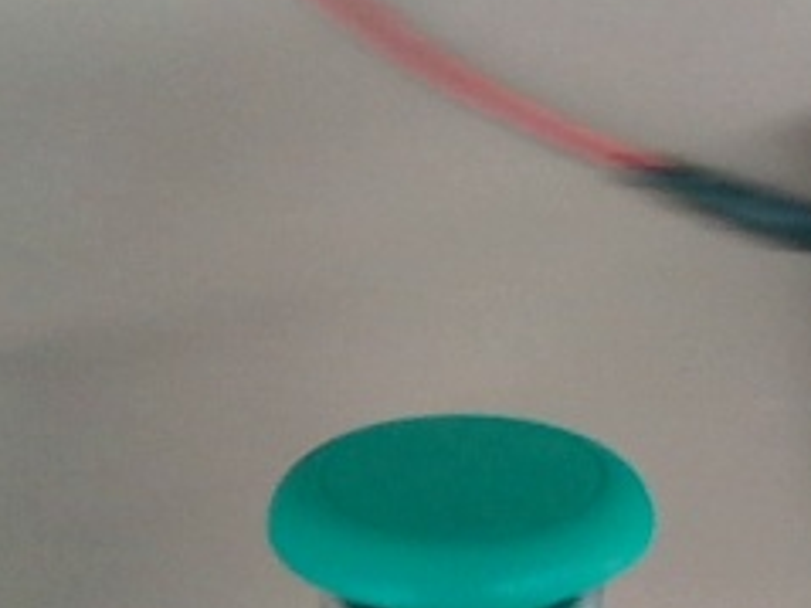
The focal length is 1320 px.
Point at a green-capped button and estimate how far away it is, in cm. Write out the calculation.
Position in the image: (449, 524)
Opposite edges: (269, 526), (653, 526)
Apparent size = 653 - 269 = 384 px
Real size: about 3.8 cm
Distance from the camera = focal length * real size / apparent size = 1320 * 3.8 / 384 = 13.1 cm
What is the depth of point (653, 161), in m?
0.29
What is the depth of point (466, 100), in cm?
28.1
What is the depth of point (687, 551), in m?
0.33
